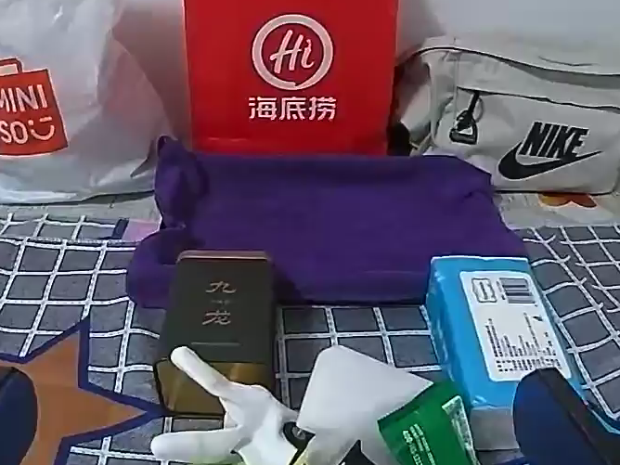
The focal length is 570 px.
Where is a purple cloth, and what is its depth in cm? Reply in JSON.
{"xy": [350, 228], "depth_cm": 58.9}
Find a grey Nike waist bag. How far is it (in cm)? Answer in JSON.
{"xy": [546, 115], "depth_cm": 61.9}
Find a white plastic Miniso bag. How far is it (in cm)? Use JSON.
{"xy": [56, 107], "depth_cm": 52.2}
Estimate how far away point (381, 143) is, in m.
0.656
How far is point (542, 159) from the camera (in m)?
0.636
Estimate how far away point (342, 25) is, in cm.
57.8
